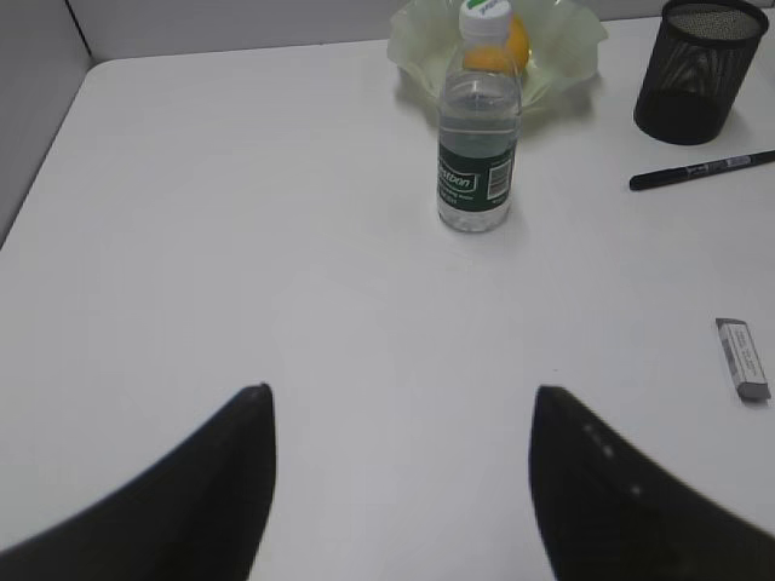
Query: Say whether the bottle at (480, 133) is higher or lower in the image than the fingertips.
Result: The bottle at (480, 133) is higher in the image.
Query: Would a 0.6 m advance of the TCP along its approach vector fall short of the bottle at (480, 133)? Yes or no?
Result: No
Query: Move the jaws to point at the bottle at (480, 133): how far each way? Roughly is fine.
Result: Move 0.06 m to the right and 0.02 m up.
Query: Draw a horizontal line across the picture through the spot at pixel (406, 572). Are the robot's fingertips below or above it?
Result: The robot's fingertips appear above the spot at pixel (406, 572) in the picture.
